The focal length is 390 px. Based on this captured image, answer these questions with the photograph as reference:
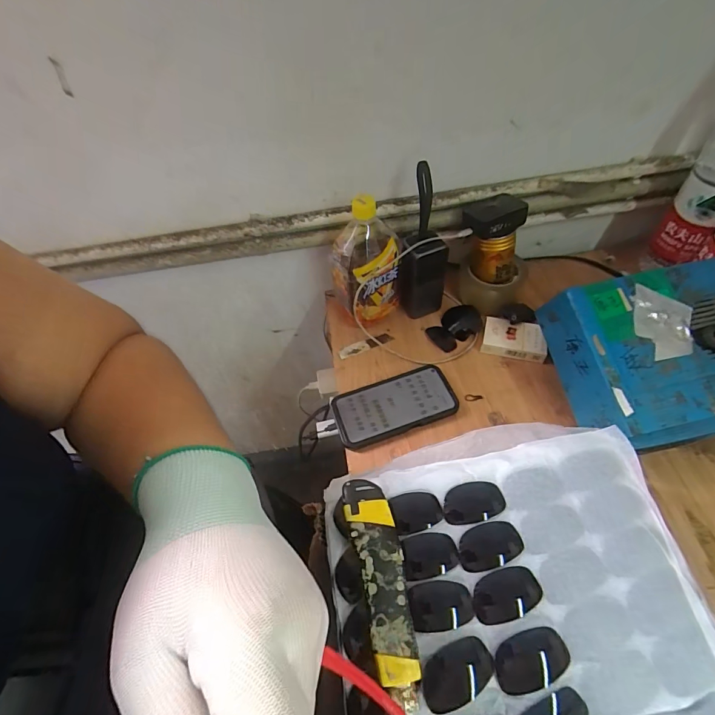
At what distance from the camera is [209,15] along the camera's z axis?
13.46 inches

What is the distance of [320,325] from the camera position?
2.550 feet

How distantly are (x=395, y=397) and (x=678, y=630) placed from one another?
0.345 m

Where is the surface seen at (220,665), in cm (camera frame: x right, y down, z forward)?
(-4.6, 10.3, 13.0)

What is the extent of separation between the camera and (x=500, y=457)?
37.6 centimetres

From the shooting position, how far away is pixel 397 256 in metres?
0.545

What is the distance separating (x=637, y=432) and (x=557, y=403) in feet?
0.432

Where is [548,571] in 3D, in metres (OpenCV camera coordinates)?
(0.156, 0.174, 0.317)

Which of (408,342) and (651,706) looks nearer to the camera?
(651,706)

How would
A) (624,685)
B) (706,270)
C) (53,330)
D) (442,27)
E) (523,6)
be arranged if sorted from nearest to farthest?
(53,330) → (624,685) → (442,27) → (523,6) → (706,270)

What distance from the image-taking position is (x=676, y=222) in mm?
586

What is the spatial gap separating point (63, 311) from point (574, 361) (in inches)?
19.86

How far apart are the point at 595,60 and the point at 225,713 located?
0.689 meters

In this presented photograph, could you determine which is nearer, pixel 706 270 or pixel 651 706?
pixel 651 706

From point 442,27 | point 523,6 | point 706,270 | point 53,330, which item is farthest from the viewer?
point 706,270

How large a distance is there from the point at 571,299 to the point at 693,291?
0.476 feet

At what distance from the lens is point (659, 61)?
1.658 feet

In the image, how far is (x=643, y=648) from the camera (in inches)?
11.18

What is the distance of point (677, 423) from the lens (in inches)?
16.10

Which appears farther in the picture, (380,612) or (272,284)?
(272,284)

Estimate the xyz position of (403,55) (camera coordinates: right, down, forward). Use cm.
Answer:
(4.1, -26.5, 34.1)

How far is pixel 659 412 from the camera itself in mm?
411

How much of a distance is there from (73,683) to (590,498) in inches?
15.15
